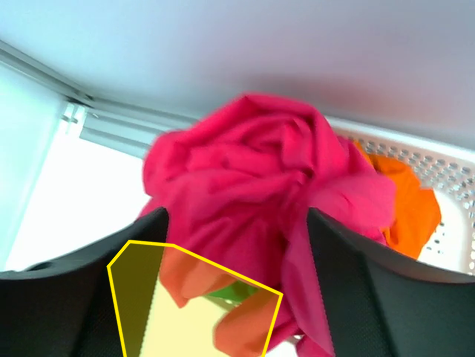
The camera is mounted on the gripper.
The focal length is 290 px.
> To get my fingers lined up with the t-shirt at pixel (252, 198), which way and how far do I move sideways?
right: 1.1 cm
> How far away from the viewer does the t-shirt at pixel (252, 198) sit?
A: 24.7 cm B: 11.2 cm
A
